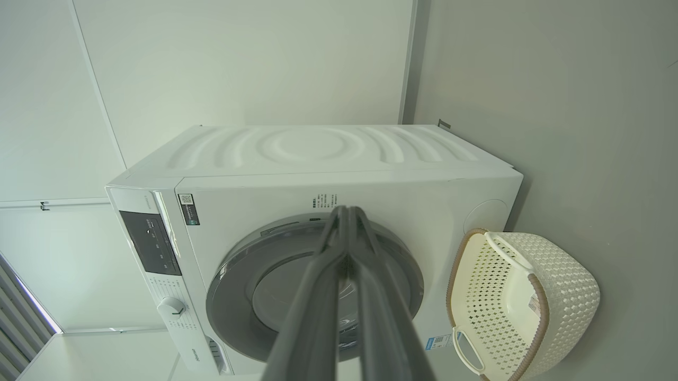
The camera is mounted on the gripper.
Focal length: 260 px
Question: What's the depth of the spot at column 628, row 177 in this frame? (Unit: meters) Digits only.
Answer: 0.323

